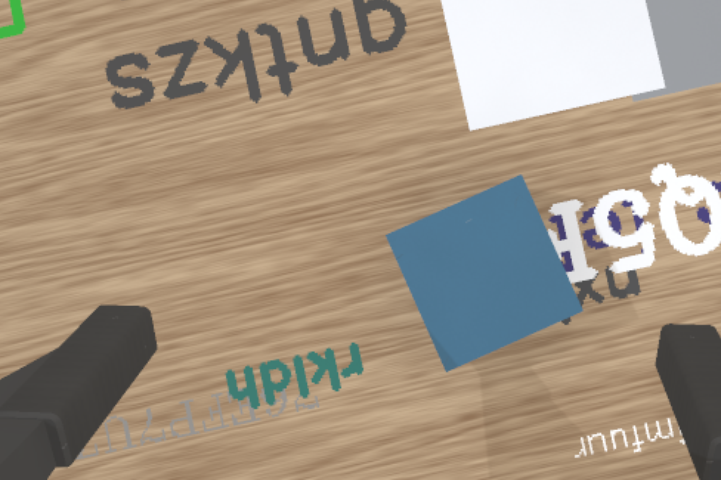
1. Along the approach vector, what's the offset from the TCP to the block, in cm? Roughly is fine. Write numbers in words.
Six centimetres.
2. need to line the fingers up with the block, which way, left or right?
Right.
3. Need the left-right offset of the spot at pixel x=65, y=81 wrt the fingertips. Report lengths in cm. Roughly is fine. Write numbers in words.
Left: twelve centimetres.
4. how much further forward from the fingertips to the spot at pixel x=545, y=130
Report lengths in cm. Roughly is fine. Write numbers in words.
Twelve centimetres.
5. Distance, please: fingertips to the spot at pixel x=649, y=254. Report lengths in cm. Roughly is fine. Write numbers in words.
Thirteen centimetres.
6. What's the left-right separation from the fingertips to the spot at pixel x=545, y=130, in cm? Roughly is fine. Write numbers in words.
Right: three centimetres.
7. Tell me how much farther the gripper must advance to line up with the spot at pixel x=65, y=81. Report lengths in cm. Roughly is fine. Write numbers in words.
Twelve centimetres.
